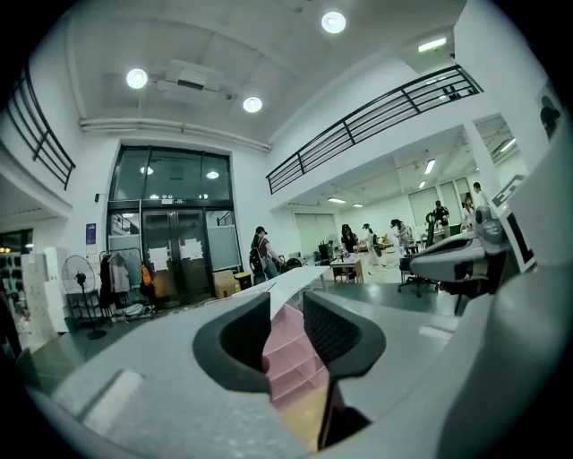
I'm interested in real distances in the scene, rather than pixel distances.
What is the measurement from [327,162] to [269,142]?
9.322 ft

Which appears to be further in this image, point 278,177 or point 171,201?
point 278,177

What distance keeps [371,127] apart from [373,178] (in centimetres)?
147.4

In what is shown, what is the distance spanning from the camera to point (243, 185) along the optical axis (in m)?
4.122

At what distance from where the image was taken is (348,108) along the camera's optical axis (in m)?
2.414

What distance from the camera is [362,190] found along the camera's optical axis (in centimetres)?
428.9

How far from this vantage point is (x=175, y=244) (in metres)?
2.806

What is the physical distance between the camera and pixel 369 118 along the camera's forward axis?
212.7cm

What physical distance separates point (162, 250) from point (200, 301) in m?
1.608

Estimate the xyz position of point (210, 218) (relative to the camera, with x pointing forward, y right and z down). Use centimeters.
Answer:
(357.2, -214.3, -27.0)

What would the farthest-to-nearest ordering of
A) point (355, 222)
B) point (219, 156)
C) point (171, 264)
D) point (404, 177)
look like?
point (355, 222) → point (219, 156) → point (404, 177) → point (171, 264)

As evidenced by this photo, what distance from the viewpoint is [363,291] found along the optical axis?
85.68 inches

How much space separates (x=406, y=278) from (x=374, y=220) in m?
4.537

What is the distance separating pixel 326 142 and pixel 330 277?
11.872 ft

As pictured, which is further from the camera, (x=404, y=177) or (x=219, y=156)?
(x=219, y=156)

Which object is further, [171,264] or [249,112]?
[249,112]

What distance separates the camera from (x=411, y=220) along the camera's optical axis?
483.3cm

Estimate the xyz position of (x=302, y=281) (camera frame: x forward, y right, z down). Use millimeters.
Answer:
(1260, 161, 521)

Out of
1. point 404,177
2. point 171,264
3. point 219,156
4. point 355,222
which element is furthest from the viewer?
point 355,222

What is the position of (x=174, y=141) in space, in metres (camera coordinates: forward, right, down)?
(2.788, -3.179, -2.470)

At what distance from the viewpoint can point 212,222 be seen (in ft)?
11.772

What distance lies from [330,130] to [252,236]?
11.760 feet

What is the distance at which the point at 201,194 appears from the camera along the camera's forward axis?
3507 mm
